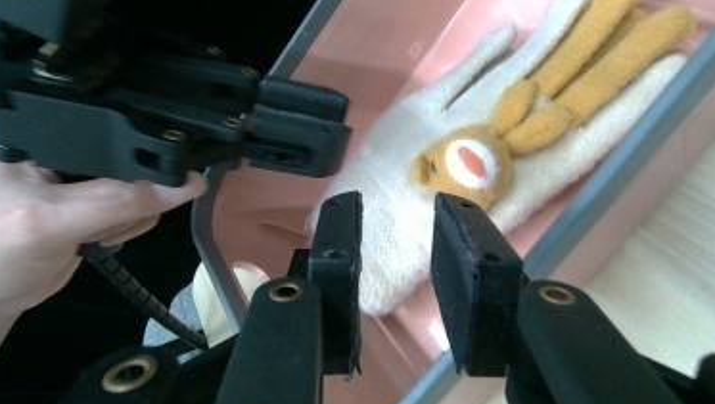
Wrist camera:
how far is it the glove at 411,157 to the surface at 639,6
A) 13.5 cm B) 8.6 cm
A

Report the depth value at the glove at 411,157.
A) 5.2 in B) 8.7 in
B

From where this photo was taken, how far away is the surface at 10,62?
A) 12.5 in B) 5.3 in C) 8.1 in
B

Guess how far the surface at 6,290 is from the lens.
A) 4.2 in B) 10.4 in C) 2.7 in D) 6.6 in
D

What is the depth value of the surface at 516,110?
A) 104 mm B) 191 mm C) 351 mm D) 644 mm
B

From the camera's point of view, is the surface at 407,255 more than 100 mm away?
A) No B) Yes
B

